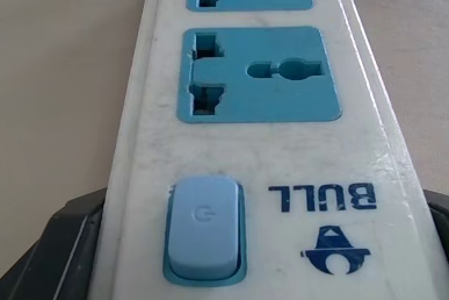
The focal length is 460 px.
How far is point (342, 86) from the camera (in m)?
0.10
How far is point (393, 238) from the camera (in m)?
0.07
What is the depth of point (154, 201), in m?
0.08
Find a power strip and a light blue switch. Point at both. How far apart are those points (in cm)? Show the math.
Power strip: pixel (272, 270), depth ~ 6.8 cm
Light blue switch: pixel (204, 213), depth ~ 7.1 cm
Gap in the image plane ~ 1.3 cm
Depth gap = 7.1 - 6.8 = 0.3 cm
Straight-line distance = sqrt(gap in the image plane**2 + depth gap**2) = sqrt(1.3**2 + 0.3**2) = 1.3 cm
